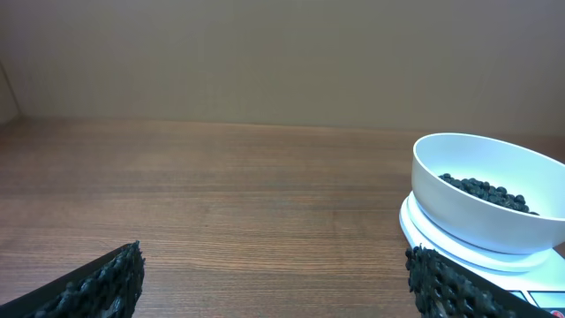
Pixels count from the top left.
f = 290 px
To reach the bowl seen at [508, 230], the hand has to go right.
In image space, the end effector points at the scale seen at [528, 275] after moving down.
The approach-axis offset between the TCP and the bowl seen at [508, 230] is 5 in.
The scale seen at [528, 275] lies to the gripper's right.
